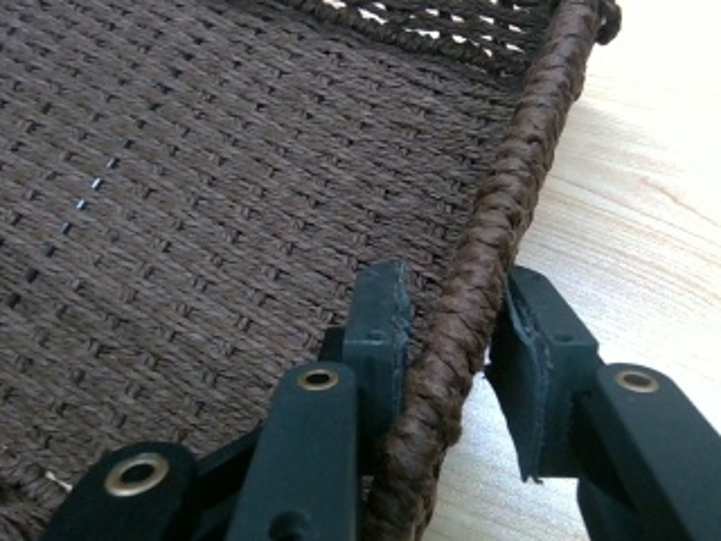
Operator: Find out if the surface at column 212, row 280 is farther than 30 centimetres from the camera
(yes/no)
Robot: No
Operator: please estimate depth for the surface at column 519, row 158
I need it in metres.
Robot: ~0.108 metres
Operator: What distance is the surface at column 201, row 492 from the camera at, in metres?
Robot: ~0.065 metres
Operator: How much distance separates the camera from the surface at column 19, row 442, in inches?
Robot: ~7.4 inches
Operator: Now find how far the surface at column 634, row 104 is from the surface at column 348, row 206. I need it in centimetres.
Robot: ~14.1 centimetres
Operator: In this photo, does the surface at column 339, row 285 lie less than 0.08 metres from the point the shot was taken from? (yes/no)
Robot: No
